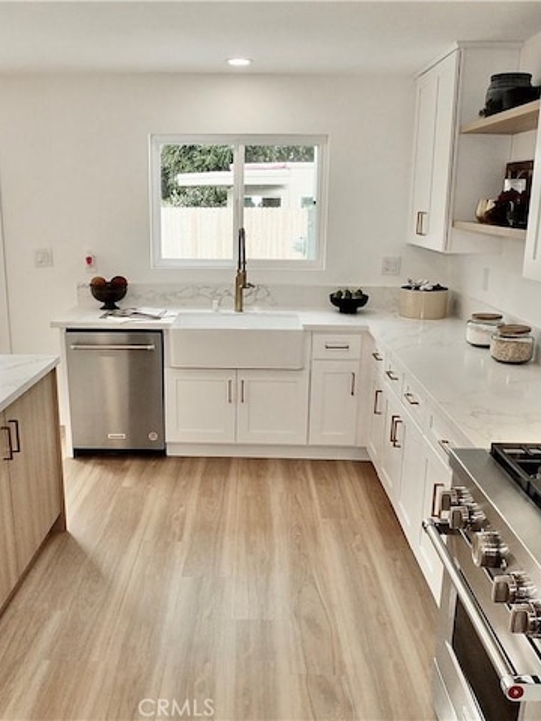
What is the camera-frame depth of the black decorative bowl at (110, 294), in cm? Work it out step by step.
Edges: (90, 291), (127, 291)
Real size across the line of sight: about 24.0 cm
Size in pixels = 127 - 90 = 37 px
Focal length: about 630 px
Depth = focal length * real size / size in pixels = 630 * 24.0 / 37 = 408.6 cm
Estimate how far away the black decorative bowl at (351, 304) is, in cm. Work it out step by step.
Edges: (329, 300), (368, 301)
Real size across the line of sight: about 24.4 cm
Size in pixels = sqrt((368 - 329)^2 + (301 - 300)^2) = 39 px
Depth = focal length * real size / size in pixels = 630 * 24.4 / 39 = 394.2 cm
